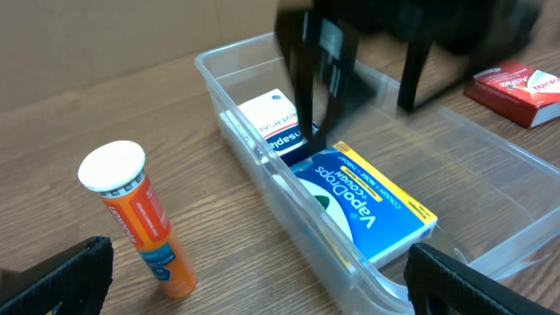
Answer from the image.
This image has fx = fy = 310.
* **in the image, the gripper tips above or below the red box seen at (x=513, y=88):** Below.
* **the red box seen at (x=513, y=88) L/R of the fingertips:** Right.
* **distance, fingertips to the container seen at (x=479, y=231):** 24.3 cm.
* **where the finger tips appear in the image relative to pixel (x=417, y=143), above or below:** Below.
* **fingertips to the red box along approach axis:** 27.2 cm.
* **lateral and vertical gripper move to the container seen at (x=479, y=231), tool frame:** 18.3 cm to the right; 10.2 cm down.
